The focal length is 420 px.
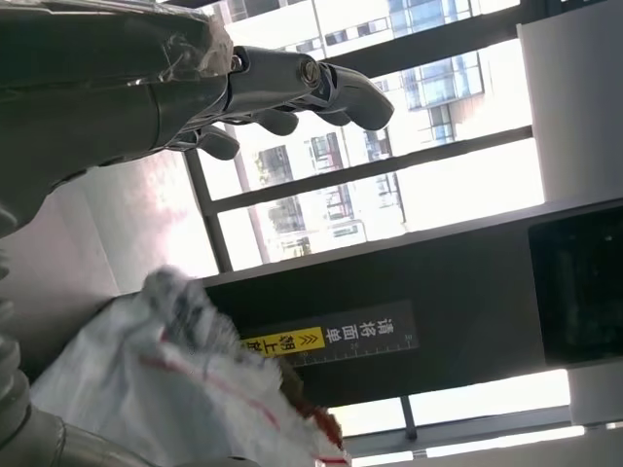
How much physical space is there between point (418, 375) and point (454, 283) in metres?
0.081

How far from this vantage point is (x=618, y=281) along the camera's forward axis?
1.014ft

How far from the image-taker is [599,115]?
1964 mm

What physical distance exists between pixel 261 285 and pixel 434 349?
0.474 ft

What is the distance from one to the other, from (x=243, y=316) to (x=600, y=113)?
7.218 ft

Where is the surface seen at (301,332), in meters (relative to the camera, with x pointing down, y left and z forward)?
(0.080, 0.009, 0.339)

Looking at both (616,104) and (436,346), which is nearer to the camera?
(436,346)

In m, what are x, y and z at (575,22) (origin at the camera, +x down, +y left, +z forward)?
(-0.936, -1.169, 1.922)

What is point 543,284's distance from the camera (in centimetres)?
31.4

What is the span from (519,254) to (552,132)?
201.2 centimetres

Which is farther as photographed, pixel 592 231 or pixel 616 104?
pixel 616 104

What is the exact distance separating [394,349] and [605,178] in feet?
7.023

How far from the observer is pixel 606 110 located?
76.96 inches

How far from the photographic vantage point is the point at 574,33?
1.929 metres

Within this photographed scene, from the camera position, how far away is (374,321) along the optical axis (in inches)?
13.06

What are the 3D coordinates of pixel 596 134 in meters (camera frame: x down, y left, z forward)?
(-0.451, -1.296, 1.981)

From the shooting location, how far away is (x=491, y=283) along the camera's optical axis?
0.317 meters

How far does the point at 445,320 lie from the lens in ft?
1.071

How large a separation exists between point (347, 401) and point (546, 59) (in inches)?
83.86

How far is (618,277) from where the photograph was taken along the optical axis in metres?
0.308

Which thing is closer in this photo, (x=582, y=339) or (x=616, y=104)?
(x=582, y=339)
